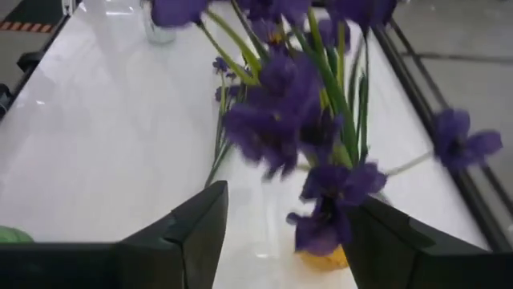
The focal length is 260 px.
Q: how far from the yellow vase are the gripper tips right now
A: 20.6 centimetres
